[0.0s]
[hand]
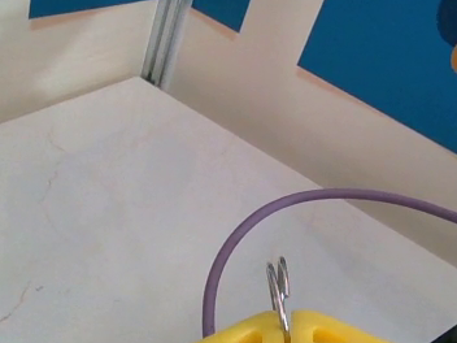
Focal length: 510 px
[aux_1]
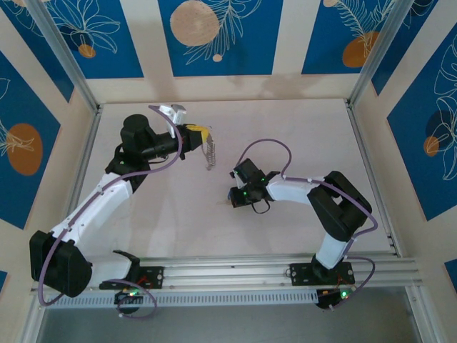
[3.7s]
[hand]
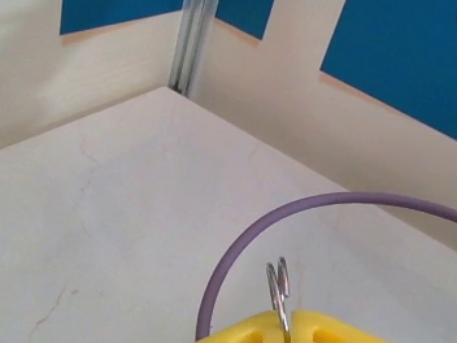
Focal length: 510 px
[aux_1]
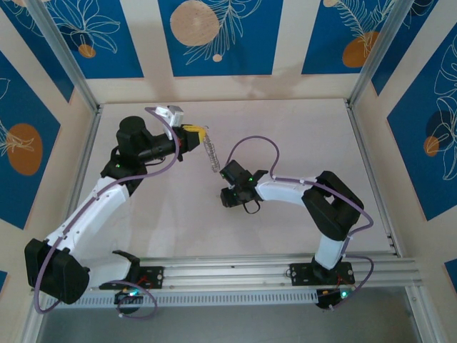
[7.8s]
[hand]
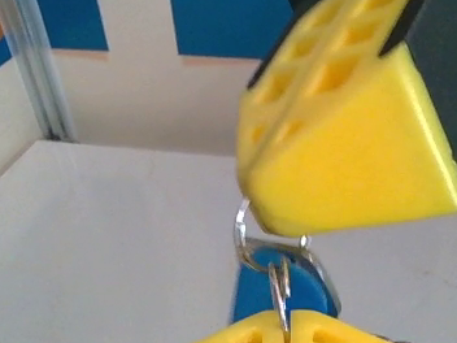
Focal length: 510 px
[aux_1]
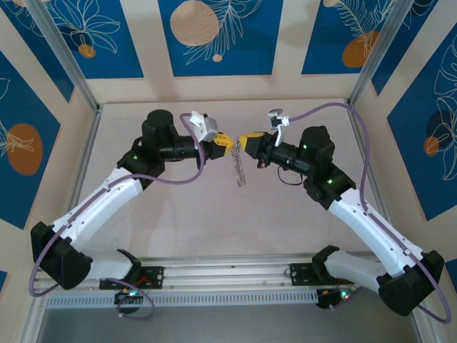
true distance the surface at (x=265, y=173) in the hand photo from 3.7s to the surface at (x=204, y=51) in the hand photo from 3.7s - 277 mm
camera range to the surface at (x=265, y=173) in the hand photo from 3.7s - 756 mm
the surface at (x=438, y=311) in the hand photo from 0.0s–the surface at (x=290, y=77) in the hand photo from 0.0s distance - 406 mm
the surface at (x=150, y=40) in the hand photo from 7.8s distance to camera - 754 mm
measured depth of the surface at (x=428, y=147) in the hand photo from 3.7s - 743 mm
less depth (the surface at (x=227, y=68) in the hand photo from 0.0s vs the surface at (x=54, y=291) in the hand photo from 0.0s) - the surface at (x=54, y=291) in the hand photo from 0.0s
